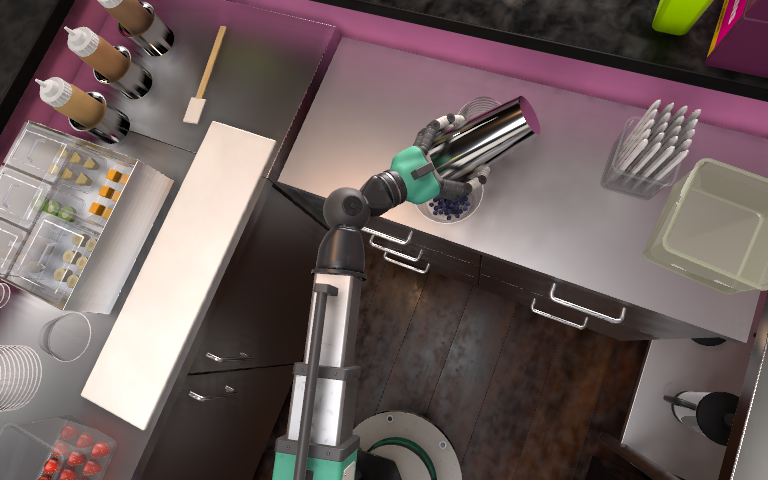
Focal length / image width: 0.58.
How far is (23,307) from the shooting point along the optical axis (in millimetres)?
1135

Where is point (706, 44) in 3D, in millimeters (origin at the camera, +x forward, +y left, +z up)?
(813, -580, 351)

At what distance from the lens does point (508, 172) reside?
1023mm

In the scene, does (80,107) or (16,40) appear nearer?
(80,107)

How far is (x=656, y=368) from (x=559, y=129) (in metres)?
0.916

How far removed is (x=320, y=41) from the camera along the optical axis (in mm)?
1150

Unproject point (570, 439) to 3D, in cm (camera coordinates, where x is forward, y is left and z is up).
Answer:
(163.8, -67.6, -72.3)

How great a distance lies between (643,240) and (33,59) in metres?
1.505

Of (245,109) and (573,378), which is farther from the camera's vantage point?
(573,378)

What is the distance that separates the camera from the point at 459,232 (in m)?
1.012

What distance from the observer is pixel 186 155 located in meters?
1.147

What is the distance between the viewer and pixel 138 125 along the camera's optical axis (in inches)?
47.13

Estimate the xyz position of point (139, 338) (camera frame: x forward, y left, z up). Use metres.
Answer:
(1.042, 0.563, -0.227)

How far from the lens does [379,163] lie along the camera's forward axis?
108.7 cm

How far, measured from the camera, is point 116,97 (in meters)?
1.232

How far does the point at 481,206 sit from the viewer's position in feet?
3.335

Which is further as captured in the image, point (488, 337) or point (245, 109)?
point (488, 337)

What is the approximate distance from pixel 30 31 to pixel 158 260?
676 millimetres

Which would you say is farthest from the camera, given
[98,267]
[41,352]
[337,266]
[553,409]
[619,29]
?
[553,409]

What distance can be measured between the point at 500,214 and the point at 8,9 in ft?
4.449

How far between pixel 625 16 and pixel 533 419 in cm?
136.6

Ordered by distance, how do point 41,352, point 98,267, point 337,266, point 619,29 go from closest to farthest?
point 337,266 → point 619,29 → point 98,267 → point 41,352

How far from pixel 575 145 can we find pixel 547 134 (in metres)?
0.065
